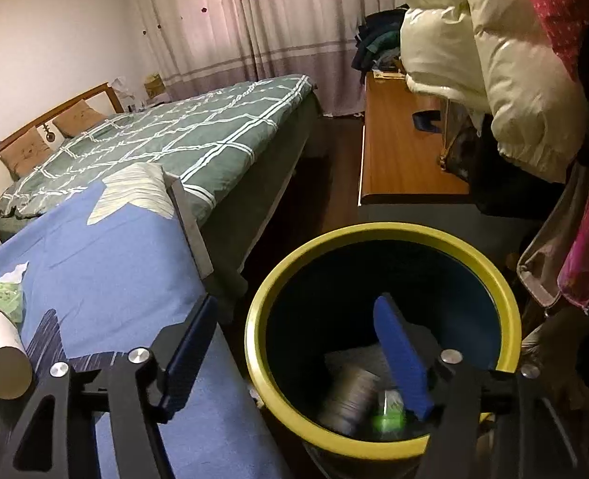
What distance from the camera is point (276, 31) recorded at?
2360 millimetres

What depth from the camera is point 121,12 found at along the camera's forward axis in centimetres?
222.6

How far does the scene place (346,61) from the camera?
2.394m

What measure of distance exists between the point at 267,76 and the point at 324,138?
0.960m

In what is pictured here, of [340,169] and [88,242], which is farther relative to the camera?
[340,169]

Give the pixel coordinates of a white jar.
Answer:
(347, 397)

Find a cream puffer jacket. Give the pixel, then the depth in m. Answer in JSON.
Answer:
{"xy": [487, 57], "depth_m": 0.182}

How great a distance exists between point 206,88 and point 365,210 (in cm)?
303.9

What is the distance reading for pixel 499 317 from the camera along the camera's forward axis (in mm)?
204

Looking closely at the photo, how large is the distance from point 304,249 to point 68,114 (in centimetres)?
291.6

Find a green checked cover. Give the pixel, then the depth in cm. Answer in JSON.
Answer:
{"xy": [184, 139], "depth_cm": 119.1}

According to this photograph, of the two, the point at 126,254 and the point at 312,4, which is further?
the point at 312,4

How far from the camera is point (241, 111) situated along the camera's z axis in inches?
52.49

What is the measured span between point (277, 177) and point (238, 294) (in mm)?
646

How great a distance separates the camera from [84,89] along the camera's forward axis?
212.3 cm

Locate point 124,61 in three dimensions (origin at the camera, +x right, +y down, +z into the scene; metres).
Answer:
(-2.025, -2.084, 2.528)

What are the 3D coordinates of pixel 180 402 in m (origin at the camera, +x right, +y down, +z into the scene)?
(-0.033, 0.048, 0.070)

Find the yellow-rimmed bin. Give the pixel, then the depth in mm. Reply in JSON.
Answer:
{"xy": [263, 296], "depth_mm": 267}

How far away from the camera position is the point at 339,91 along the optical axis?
2.594 m

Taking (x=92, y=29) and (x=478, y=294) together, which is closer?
(x=478, y=294)

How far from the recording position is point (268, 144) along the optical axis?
1185 mm
